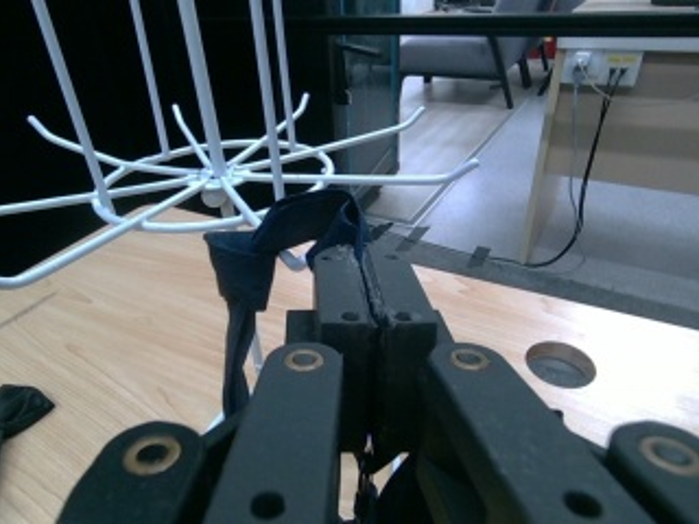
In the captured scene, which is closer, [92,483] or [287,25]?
[92,483]

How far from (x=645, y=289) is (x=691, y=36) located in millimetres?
894

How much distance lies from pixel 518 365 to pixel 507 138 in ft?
8.139

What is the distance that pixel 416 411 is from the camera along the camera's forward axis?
0.083 m

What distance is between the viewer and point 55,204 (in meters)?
0.178

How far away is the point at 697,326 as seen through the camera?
53.72 inches

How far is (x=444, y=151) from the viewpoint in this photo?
2.531 meters

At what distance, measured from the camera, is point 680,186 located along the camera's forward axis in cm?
129.7

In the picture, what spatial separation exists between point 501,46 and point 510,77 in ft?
2.297

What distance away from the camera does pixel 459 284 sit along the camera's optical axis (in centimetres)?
46.4

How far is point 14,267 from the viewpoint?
1.089 meters

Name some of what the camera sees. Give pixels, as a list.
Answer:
- pinched strap (289, 232)

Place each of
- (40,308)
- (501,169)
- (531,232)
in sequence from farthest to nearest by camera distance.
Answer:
(501,169)
(531,232)
(40,308)

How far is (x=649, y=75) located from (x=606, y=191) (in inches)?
37.72

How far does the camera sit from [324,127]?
1.496m

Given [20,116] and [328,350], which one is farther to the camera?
[20,116]

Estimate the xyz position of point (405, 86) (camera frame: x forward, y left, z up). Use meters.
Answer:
(3.692, -0.426, 1.358)

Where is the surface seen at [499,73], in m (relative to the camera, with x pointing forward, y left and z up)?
(2.991, -0.922, 1.171)
